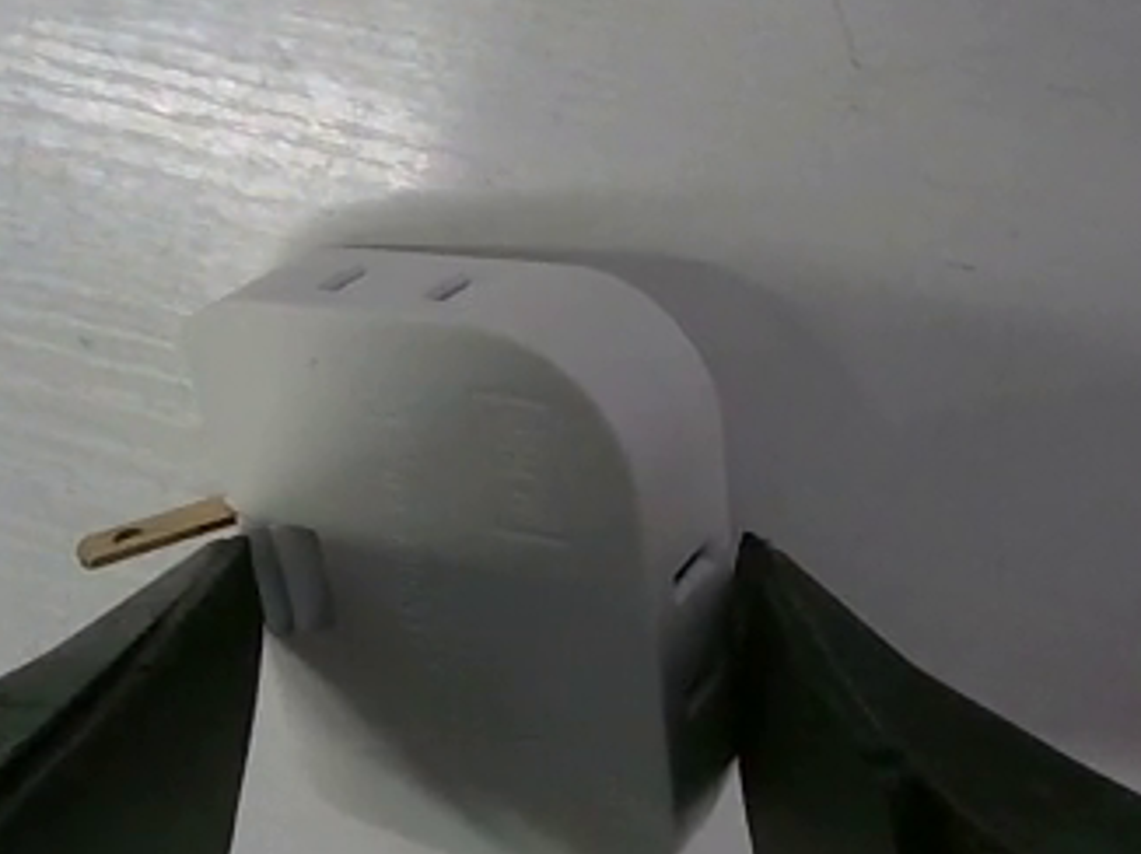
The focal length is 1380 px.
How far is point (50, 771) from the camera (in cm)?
8.9
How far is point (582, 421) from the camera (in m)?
0.119
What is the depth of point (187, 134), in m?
0.145
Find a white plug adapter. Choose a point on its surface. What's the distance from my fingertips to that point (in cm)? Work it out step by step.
Where the fingertips would meet: at (492, 577), depth ≈ 14.9 cm
White plug adapter: at (463, 446), depth ≈ 12.4 cm
Forward = object depth - fingertip depth = 12.4 - 14.9 = -2.5 cm
Right of the fingertips ≈ -0.2 cm
Down from the fingertips ≈ -1.5 cm
Total distance = sqrt(forward^2 + right^2 + down^2) = sqrt((-2.5)^2 + (-0.2)^2 + (-1.5)^2) = 2.9 cm
